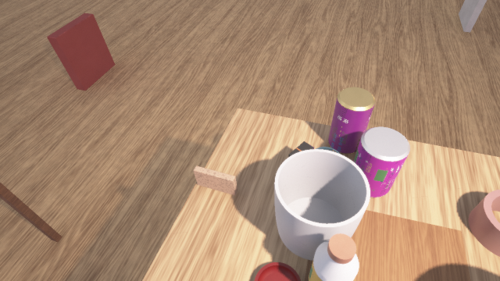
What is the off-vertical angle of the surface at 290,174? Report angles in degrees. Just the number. 1
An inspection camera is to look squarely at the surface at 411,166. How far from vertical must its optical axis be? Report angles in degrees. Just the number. 0
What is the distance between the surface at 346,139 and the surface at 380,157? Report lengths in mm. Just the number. 118
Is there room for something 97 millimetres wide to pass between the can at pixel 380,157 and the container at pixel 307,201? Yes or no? no
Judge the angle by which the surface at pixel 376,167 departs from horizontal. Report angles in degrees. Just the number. 90
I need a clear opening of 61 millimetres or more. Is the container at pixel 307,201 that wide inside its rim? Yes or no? yes
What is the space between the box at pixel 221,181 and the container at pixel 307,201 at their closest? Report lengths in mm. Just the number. 83
